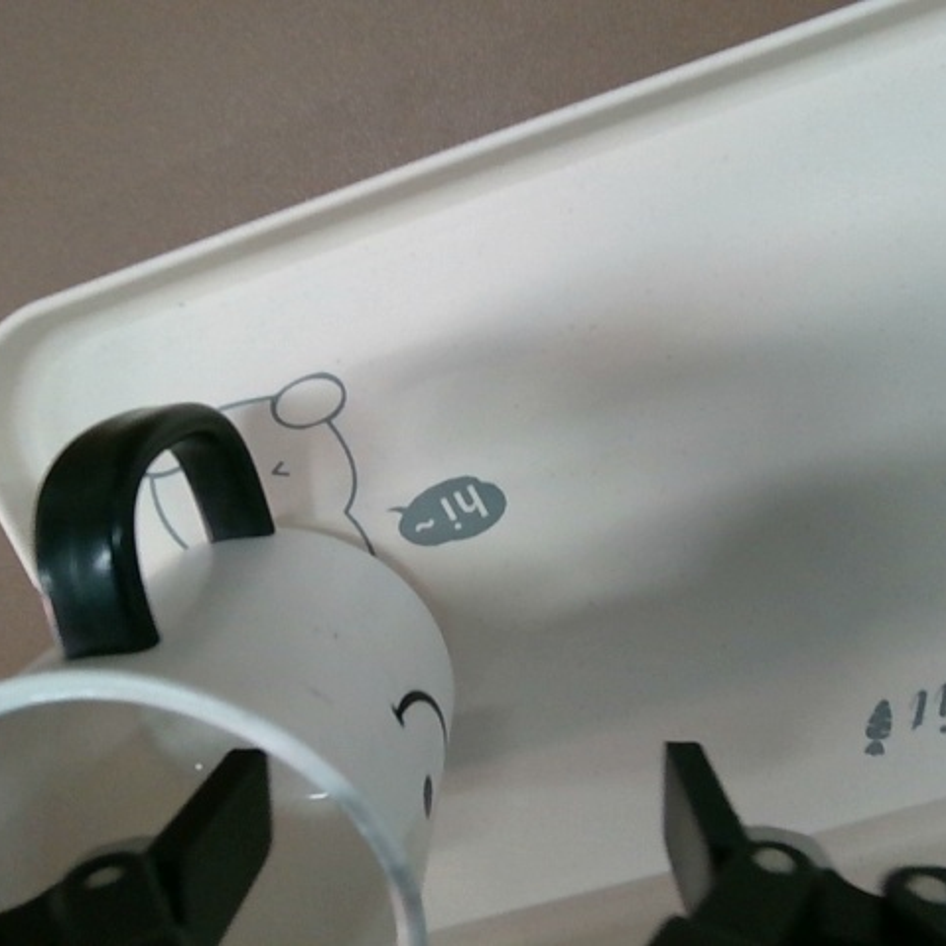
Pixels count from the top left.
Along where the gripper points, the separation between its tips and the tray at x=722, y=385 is 2.8 centimetres.
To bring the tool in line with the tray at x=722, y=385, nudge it right.
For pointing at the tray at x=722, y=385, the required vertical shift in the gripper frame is up.
